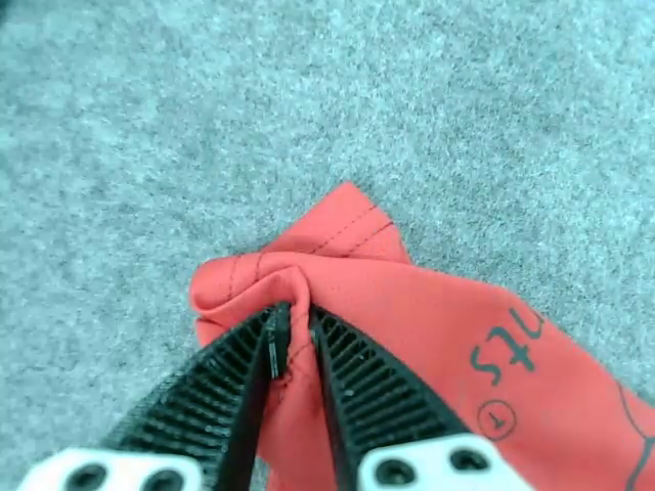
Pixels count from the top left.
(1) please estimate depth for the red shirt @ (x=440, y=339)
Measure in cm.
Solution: ~13.5 cm.
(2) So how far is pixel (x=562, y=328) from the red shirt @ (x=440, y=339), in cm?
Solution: ~4.8 cm.
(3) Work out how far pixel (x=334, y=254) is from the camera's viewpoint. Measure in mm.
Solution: ~135 mm.
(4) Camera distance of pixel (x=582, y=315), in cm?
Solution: ~15.5 cm.
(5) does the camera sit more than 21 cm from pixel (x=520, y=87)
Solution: No.
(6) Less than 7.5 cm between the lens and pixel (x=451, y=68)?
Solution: No.
